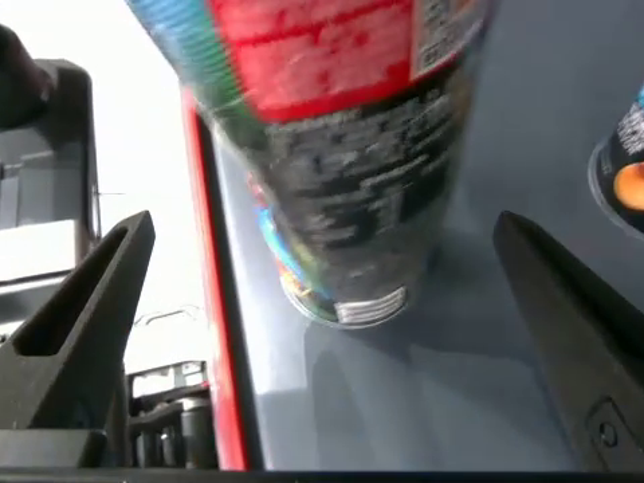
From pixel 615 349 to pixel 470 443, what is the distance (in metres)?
0.111

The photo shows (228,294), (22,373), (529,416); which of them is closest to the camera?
(22,373)

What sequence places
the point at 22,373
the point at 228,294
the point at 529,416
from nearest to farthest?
the point at 22,373, the point at 529,416, the point at 228,294

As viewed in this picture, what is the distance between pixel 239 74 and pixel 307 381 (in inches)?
5.81

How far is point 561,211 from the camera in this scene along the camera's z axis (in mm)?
207

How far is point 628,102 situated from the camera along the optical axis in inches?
8.98

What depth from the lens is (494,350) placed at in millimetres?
186

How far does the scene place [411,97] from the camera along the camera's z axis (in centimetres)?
8.1

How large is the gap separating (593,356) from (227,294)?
0.158 metres

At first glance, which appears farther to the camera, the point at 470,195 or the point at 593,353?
the point at 470,195

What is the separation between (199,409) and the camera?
2.973 feet

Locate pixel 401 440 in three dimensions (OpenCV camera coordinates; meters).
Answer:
(0.031, 0.079, 0.177)

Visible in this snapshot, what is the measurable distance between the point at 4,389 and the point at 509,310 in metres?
0.181

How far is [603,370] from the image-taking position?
83 millimetres

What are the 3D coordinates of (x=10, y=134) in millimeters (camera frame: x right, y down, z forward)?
(-310, -106, 409)

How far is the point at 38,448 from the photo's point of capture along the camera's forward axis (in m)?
0.059

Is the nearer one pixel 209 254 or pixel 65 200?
pixel 209 254

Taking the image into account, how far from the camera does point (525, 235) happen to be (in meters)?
0.110

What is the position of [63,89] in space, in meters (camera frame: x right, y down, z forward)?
(-0.273, -0.161, 0.439)

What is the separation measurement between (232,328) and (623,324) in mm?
154

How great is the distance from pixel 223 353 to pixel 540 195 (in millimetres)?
164

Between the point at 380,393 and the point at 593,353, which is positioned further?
the point at 380,393

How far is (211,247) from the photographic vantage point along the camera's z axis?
0.222 meters
